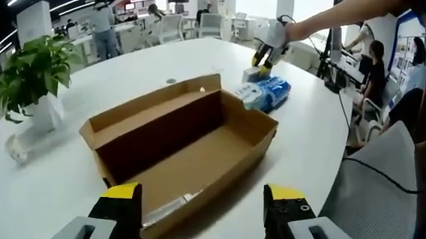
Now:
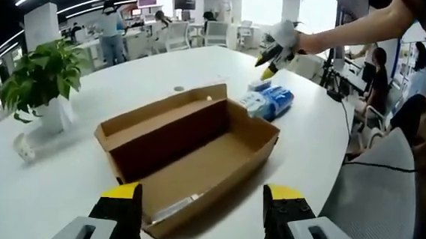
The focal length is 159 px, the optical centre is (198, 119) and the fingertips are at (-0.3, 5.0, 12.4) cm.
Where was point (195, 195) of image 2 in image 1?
[188, 195]
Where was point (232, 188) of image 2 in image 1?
[229, 185]
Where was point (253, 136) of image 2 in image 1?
[250, 129]
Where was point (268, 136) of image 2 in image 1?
[266, 129]
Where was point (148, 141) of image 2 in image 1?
[138, 137]
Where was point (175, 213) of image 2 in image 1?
[167, 214]
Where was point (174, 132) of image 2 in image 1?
[165, 126]
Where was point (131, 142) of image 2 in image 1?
[119, 139]
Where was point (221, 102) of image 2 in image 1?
[215, 93]
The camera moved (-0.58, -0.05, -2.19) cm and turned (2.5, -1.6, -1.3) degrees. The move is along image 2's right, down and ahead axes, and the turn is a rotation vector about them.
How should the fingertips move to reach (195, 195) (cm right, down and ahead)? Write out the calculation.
In image 1: (188, 195)
Lens distortion: small
Corrected for the turn = (188, 195) rotated by (-2.5, 1.6, 1.3) degrees = (190, 203)
Parallax in y = 203 - 195 = 8 px, too small to triangulate
Depth: about 24.5 cm
Right of the camera: about -0.5 cm
Down from the camera: about 12.7 cm
Offset = (right, down, depth) - fingertips = (-0.5, 12.7, 24.5) - (-0.3, 5.0, 12.4) = (-0.2, 7.7, 12.1) cm
Would closing now pinch that exact spot? no
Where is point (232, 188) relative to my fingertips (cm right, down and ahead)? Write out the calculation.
In image 1: (229, 185)
Lens distortion: small
Corrected for the turn = (229, 185) rotated by (-2.5, 1.6, 1.3) degrees = (233, 194)
Parallax in y = 194 - 188 = 6 px, too small to triangulate
Depth: about 26.9 cm
Right of the camera: about 6.3 cm
Down from the camera: about 12.7 cm
Offset = (right, down, depth) - fingertips = (6.3, 12.7, 26.9) - (-0.3, 5.0, 12.4) = (6.6, 7.7, 14.5) cm
Would closing now pinch that exact spot? no
